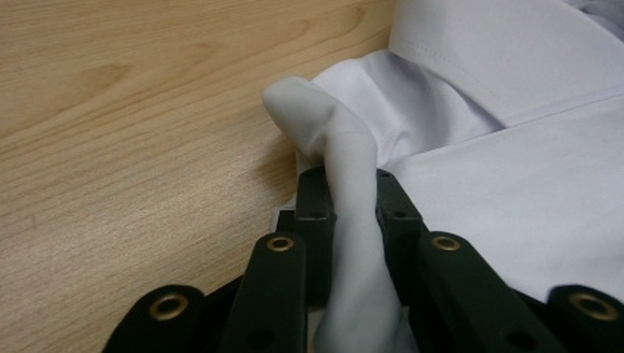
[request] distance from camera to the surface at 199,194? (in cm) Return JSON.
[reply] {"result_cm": 10.4}
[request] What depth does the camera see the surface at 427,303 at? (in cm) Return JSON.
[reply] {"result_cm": 6.6}
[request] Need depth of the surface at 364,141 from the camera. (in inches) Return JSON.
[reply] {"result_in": 3.5}
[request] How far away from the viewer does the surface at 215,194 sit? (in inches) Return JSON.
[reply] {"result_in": 4.1}
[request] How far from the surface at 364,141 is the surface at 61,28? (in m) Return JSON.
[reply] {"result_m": 0.125}
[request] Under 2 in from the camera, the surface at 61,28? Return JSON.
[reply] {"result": false}
